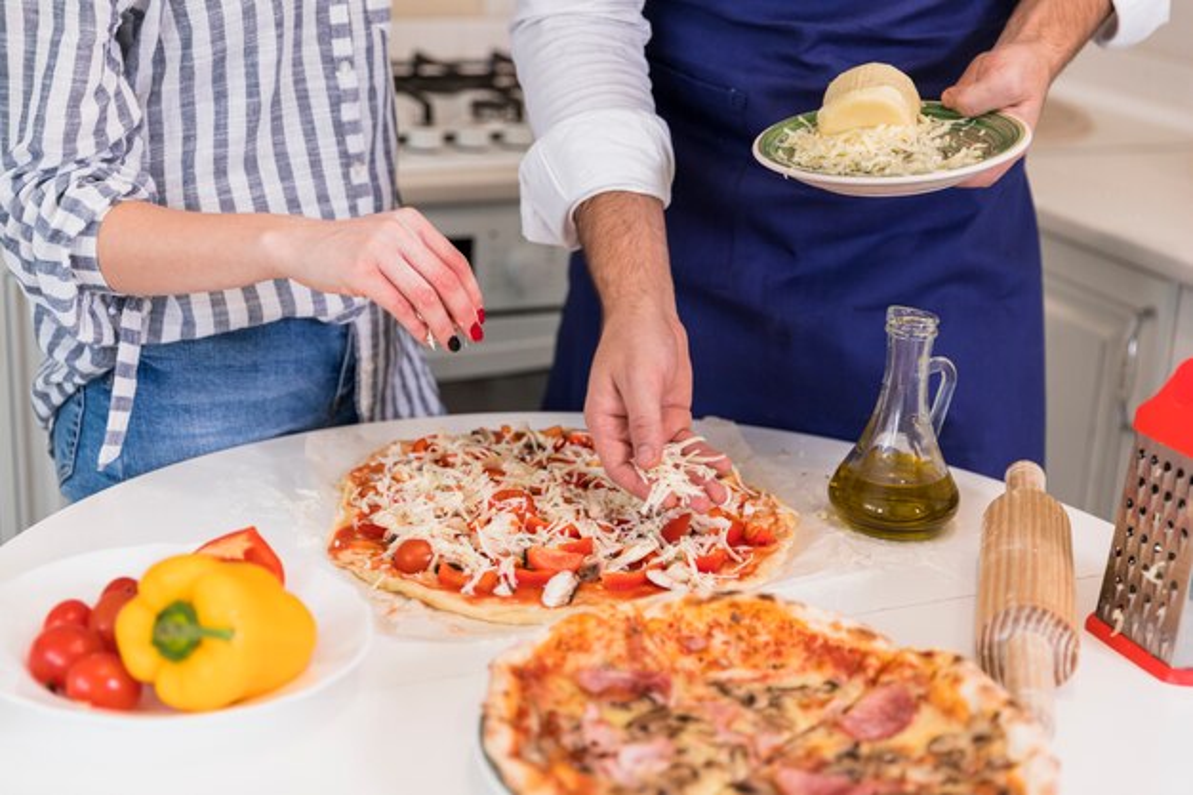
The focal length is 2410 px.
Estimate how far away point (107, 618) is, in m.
1.417
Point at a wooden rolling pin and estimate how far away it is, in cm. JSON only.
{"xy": [1028, 591], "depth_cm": 150.2}
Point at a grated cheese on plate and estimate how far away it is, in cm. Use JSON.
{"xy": [879, 149], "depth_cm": 170.8}
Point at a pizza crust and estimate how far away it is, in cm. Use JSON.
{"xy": [582, 597], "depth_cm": 158.9}
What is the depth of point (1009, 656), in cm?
146.5
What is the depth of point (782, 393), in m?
2.039
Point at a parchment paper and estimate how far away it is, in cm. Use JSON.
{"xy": [755, 469], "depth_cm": 181.4}
